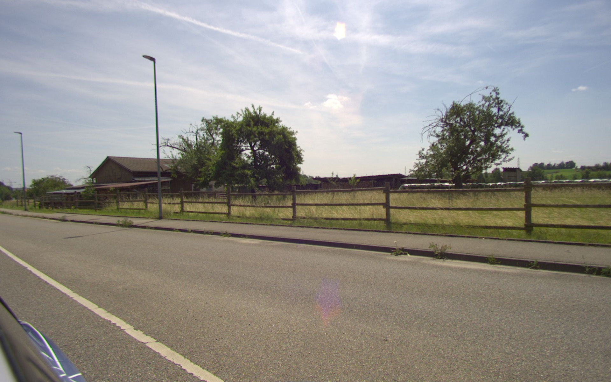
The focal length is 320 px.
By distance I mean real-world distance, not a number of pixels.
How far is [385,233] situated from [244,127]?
18952mm

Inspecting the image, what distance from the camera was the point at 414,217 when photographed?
10.6 m

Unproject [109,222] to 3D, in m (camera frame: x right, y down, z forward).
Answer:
(-9.91, 1.65, 16.47)

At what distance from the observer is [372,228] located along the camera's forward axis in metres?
10.2

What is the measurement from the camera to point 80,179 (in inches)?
2444

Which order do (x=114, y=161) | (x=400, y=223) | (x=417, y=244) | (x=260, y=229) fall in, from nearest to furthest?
(x=417, y=244) → (x=400, y=223) → (x=260, y=229) → (x=114, y=161)

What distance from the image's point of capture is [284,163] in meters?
27.2

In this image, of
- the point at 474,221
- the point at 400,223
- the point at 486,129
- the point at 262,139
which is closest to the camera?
the point at 474,221

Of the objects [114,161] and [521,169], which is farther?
[114,161]

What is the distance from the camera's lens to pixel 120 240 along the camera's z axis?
10.6m

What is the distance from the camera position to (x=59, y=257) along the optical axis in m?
7.96

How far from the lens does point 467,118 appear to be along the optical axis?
78.4 feet

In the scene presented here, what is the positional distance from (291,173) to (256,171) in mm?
3991

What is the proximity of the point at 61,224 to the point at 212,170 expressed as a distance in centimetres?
1251

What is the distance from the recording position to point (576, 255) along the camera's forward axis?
617 centimetres

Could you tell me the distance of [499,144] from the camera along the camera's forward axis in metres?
25.0

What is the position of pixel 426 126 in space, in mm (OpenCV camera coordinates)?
(9785, -4801, 24663)

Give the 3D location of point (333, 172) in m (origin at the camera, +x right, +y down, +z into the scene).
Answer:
(2.23, -1.20, 21.84)

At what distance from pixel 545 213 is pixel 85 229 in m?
17.7

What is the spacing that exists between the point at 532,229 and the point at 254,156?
20540 mm

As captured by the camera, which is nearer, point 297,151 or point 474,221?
point 474,221

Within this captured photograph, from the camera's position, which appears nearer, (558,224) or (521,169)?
(558,224)

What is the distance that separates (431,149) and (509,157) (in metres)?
5.29
